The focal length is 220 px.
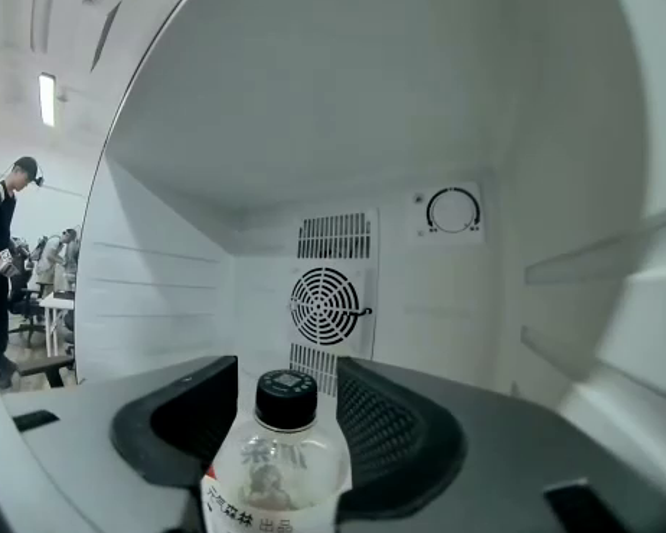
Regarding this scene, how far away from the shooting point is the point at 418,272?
0.203 metres

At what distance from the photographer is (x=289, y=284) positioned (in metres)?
0.267

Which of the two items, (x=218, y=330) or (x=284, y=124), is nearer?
(x=284, y=124)

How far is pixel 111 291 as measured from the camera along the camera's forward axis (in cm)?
16.9

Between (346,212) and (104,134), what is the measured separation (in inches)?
11.73

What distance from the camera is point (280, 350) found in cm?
26.6

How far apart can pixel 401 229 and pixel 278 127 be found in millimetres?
145

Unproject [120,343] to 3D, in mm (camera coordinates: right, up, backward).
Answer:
(-244, -99, -176)

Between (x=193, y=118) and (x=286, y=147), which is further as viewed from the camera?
(x=286, y=147)

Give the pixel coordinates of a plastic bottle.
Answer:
(274, 490)

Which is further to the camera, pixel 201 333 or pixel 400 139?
pixel 201 333

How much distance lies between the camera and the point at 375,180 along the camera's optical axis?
211mm

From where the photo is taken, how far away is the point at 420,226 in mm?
204

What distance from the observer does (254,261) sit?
29.7 cm

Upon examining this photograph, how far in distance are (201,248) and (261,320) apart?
135mm

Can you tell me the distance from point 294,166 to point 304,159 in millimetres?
17

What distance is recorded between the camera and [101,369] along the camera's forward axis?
0.502 feet

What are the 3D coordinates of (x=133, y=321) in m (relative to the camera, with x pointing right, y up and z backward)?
(-0.235, -0.073, -0.191)
